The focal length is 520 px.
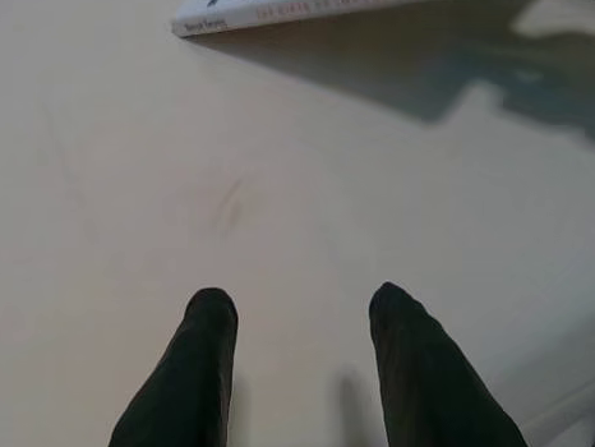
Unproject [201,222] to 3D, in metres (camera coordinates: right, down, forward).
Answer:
(-0.038, 0.000, 0.202)

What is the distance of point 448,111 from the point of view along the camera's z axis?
0.214 metres

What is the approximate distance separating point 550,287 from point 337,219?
73 millimetres

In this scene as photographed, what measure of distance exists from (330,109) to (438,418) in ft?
0.564

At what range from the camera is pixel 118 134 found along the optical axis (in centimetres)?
23.7

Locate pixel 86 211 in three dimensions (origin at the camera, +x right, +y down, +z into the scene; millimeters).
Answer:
(-89, -5, 214)

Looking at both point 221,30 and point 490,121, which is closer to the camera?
point 490,121

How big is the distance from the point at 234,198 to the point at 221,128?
0.040 meters

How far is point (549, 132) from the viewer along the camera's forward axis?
201mm

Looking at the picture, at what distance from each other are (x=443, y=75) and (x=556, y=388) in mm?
129

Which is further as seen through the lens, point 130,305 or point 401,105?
point 401,105

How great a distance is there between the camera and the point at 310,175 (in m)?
0.207

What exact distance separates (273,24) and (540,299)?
0.588 ft

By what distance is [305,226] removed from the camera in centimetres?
19.4

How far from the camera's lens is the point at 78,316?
18.7 cm

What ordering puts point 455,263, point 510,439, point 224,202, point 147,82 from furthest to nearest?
point 147,82 > point 224,202 > point 455,263 > point 510,439

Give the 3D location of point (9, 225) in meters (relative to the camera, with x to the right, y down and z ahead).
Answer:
(-0.124, 0.001, 0.216)

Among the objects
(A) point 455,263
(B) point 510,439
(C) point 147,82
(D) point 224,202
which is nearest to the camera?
(B) point 510,439

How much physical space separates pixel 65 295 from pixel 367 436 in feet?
0.395

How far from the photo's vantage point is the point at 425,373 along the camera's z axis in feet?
0.252

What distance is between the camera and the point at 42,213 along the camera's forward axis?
0.217 metres

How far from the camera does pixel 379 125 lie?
215mm

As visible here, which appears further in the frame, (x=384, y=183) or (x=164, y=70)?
(x=164, y=70)
